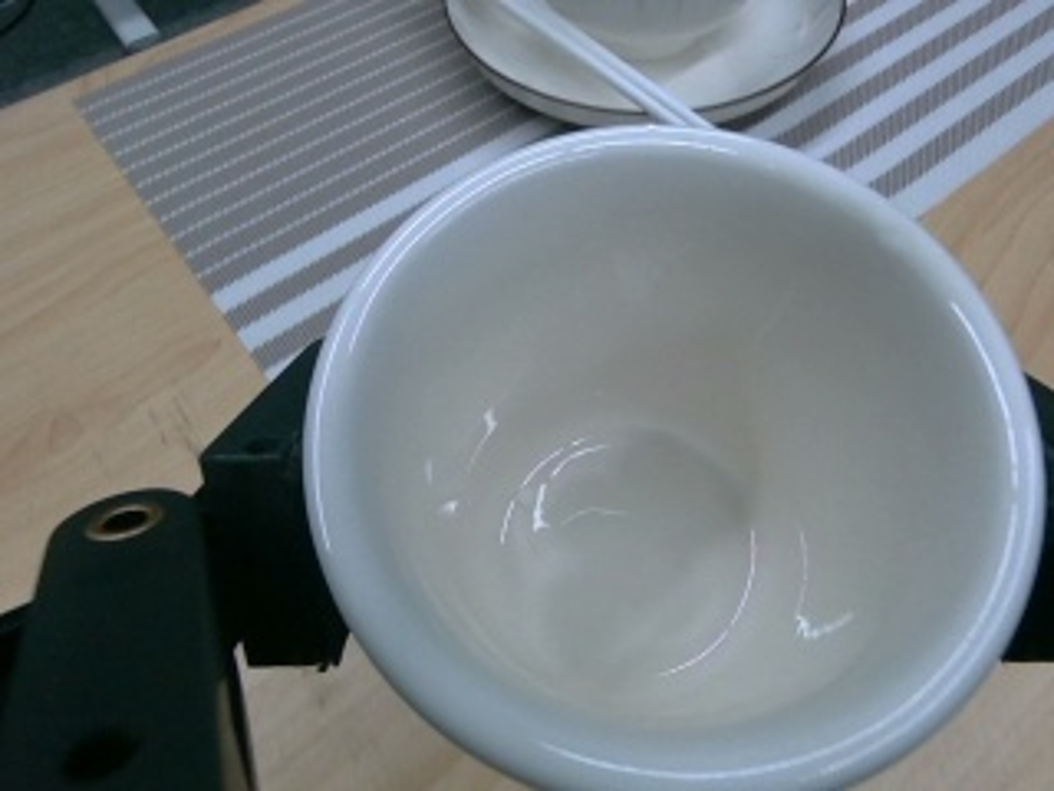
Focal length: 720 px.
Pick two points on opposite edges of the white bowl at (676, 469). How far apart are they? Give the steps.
Real size ≈ 7.5 cm
Edge pixels: (307, 458), (1039, 458)
Size in pixels = 1039 - 307 = 732 px
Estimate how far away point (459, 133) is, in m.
0.320
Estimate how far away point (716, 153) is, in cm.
8.7
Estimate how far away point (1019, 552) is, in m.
0.070
